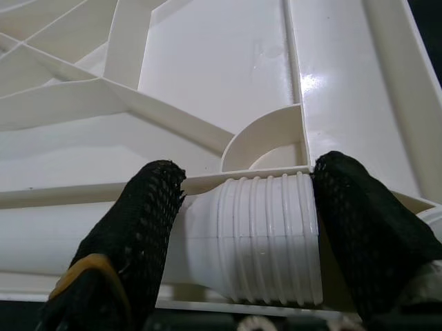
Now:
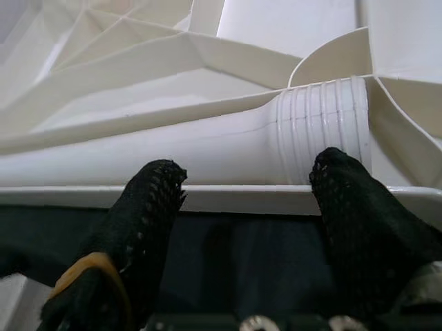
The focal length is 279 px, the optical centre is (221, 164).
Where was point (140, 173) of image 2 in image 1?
on the gripper
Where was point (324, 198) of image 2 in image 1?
on the gripper
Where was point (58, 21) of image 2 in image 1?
out of view
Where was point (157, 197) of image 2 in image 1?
on the gripper
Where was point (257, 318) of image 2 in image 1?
on the gripper
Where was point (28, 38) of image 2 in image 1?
out of view
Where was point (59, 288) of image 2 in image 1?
on the gripper
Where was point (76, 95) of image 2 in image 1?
out of view
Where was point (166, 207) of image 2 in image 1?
on the gripper
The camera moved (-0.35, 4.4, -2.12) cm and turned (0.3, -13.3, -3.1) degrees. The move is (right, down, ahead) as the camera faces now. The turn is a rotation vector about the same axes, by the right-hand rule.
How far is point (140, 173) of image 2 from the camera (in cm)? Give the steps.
Match in image 1: it moves with the camera, so can't triangulate
Depth by eye ≈ 8.6 cm
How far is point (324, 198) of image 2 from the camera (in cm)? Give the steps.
Match in image 1: it moves with the camera, so can't triangulate
Depth by eye ≈ 9.0 cm
